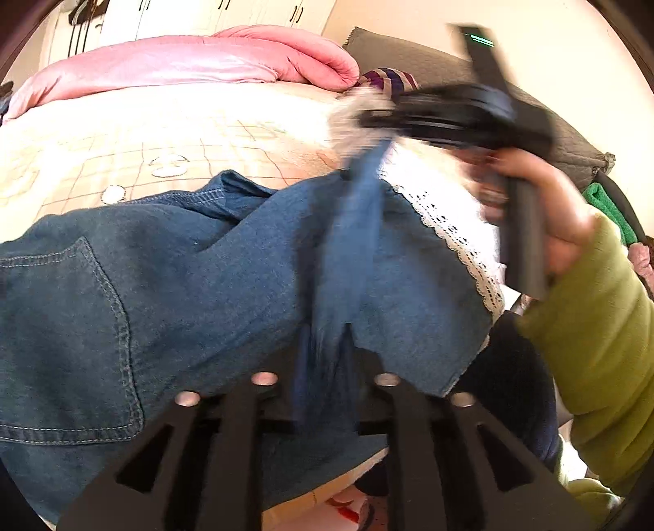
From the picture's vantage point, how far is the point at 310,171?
0.876 ft

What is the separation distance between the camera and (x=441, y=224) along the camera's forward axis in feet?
0.853

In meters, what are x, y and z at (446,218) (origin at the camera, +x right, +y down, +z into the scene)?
(0.146, -0.062, 0.274)

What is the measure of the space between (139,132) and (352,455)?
39.0 centimetres

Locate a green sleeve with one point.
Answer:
(592,347)

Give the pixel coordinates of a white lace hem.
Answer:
[449,237]

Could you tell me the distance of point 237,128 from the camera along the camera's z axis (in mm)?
303

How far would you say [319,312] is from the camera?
140 millimetres

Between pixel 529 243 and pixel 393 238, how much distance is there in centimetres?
11.5

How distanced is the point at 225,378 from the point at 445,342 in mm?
145

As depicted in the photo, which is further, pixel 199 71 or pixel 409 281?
pixel 199 71

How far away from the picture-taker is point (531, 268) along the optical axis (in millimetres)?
127

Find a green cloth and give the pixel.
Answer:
[609,208]

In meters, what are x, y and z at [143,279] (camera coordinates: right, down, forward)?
(-0.098, 0.005, 0.109)

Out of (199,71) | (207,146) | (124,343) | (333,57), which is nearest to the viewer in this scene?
(124,343)

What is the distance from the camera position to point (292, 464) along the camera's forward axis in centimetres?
8.8

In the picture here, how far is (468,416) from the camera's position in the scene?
5.4 cm

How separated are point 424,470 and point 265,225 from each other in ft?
0.510

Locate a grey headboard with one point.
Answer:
[408,53]

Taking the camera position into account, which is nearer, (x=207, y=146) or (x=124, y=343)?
(x=124, y=343)

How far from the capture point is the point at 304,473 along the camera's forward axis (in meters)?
0.087
